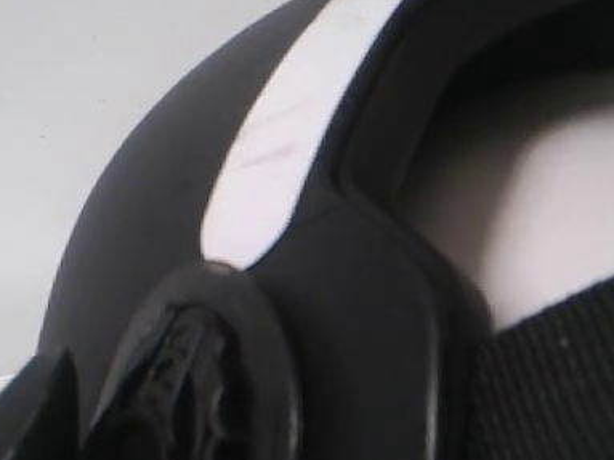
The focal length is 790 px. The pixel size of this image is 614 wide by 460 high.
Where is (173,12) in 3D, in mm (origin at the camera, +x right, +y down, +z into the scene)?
(-96, -157, 558)

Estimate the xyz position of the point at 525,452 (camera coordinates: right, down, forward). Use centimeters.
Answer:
(1.9, 2.0, 7.4)

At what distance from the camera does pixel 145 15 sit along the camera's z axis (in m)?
0.559

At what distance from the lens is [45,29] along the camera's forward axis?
0.565 meters

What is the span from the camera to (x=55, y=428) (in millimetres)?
98

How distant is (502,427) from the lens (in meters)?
0.076

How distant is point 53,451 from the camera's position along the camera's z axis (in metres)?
0.098

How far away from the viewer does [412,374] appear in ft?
0.263

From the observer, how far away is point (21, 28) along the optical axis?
22.15 inches

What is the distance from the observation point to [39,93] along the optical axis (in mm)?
610

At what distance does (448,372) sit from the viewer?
7.9 centimetres
